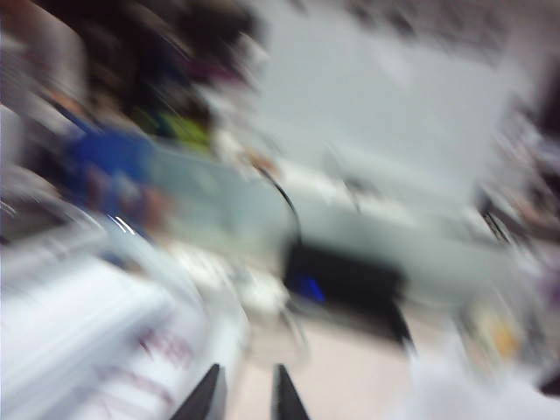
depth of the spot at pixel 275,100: 0.92 m
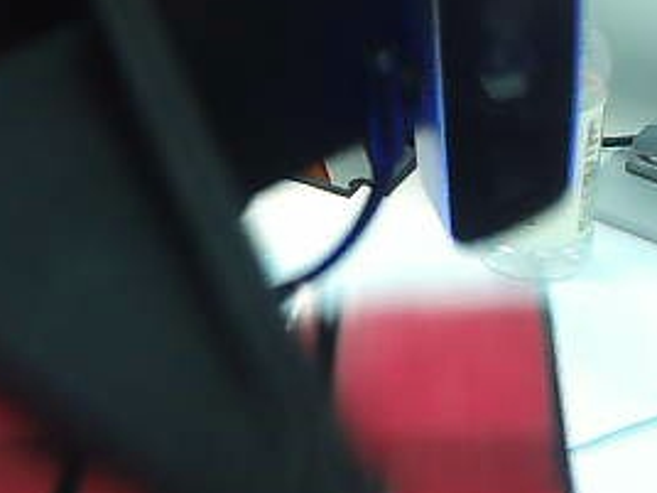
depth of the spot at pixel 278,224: 0.70 m
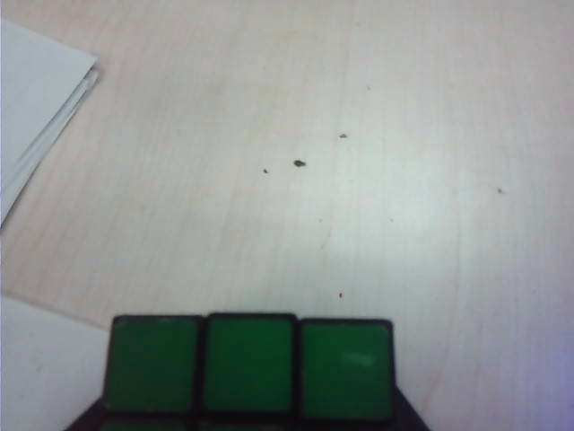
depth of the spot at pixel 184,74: 0.18 m
